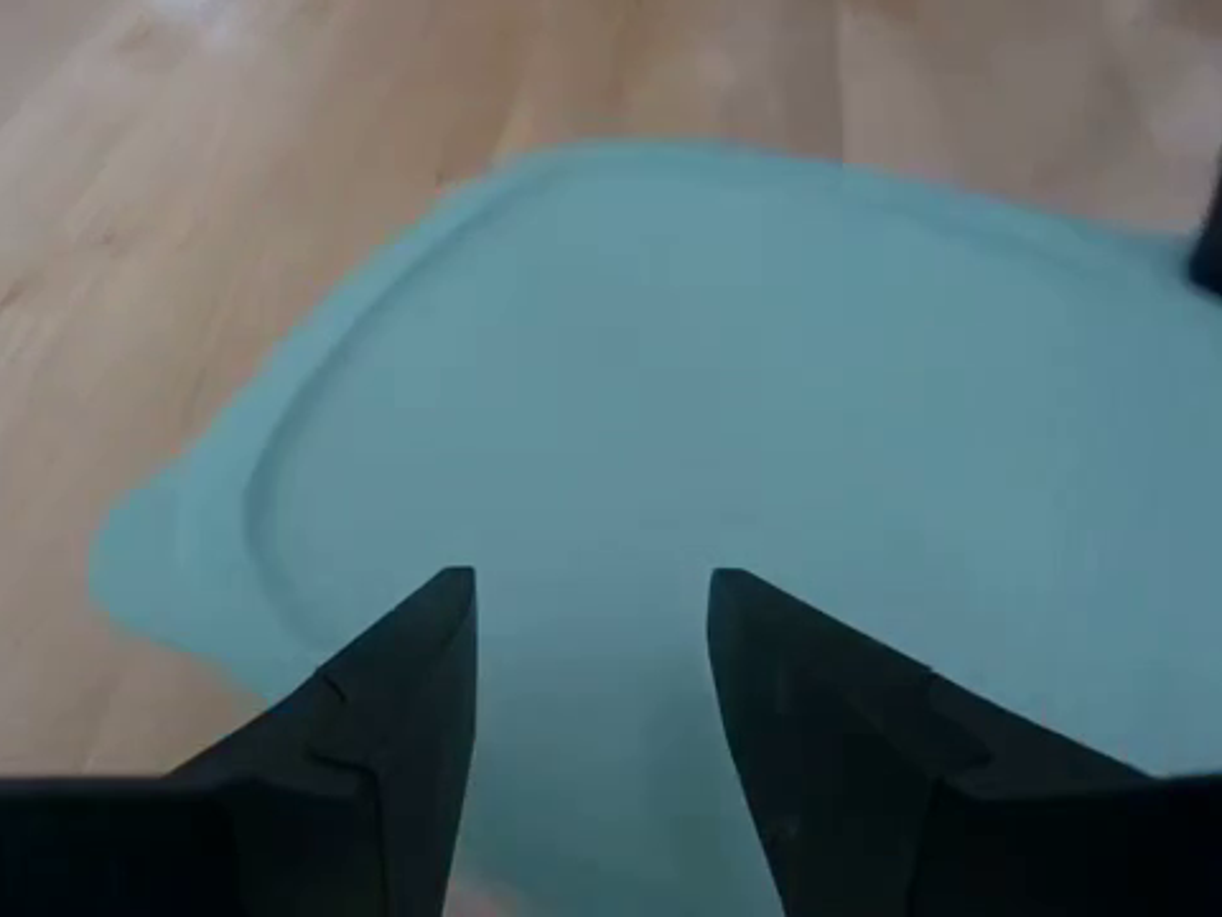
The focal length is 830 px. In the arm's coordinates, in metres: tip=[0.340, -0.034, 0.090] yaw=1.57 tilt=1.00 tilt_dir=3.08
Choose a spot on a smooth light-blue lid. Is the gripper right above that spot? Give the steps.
Smooth light-blue lid: at (772, 436)
Where the gripper would land: (528, 802)
Gap right in the picture ≈ 0.072 m
Gap up in the picture ≈ 0.105 m
Picture right, in the arm's axes = (cos(yaw), sin(yaw)) = (cos(1.57), sin(1.57)) = (0.001, 1.000)
Picture up, in the arm's axes = (-sin(yaw), cos(yaw)) = (-1.000, 0.001)
Move = gap right * picture right + gap up * picture up = 0.072 * (0.001, 1.000) + 0.105 * (-1.000, 0.001) = (-0.105, 0.072) m
Target = tip + move = (0.340, -0.034) + (-0.105, 0.072) = (0.235, 0.038) m
Length of the move = sqrt((-0.105)^2 + 0.072^2) = 0.127 m
Lined up (within 0.02 m)? 0.127 >= 0.02, so no
